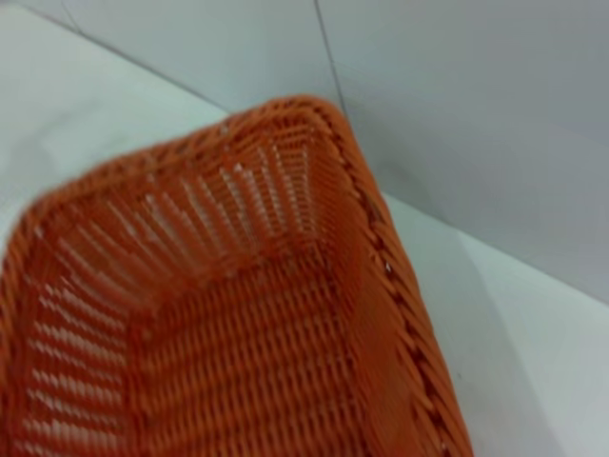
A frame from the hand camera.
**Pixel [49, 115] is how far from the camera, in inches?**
It's 21.4 in away.

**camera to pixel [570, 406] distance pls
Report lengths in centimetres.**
Depth: 28.0 cm.

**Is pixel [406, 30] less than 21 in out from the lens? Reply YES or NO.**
YES

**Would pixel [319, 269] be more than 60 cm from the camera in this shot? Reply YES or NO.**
NO

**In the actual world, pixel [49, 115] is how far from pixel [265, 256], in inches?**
That's roughly 11.7 in.

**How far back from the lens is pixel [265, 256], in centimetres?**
About 38.1 cm.

